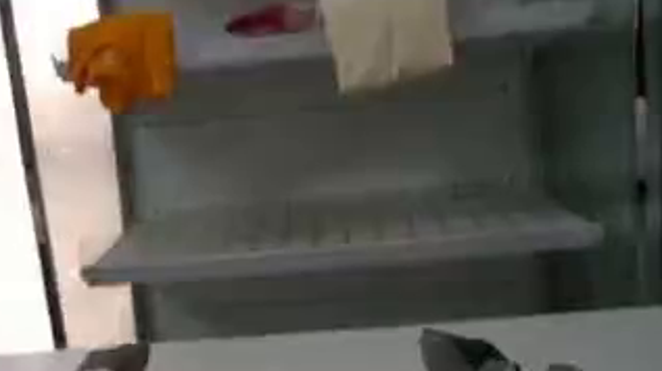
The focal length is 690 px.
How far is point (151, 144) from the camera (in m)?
1.580
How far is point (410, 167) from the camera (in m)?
1.532
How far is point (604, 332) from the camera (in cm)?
59.3
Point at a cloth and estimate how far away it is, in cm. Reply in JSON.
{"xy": [387, 21], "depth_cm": 113.0}
